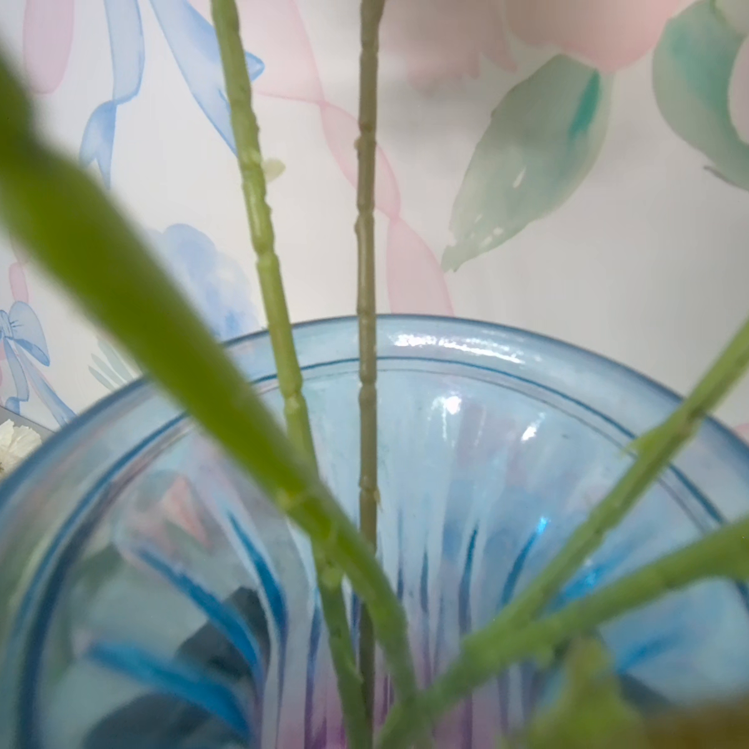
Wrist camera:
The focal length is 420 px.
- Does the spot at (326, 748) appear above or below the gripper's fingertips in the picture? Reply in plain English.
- In the picture, the spot at (326, 748) is below the gripper's fingertips.
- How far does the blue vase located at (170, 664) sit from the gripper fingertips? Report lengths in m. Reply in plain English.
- Straight-line range from the fingertips to the blue vase located at (170, 664): 0.047 m.
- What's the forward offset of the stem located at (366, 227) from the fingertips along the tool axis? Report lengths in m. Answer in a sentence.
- The remaining forward travel before the fingers are even with the stem located at (366, 227) is 0.166 m.
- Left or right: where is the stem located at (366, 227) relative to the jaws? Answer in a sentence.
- Relative to the end effector, the stem located at (366, 227) falls on the left.
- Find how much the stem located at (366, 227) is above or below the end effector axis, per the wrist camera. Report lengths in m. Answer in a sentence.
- To bring the jaws onto the stem located at (366, 227) vertically in the wrist view, the gripper should travel 0.053 m up.
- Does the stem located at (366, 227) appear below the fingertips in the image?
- No.
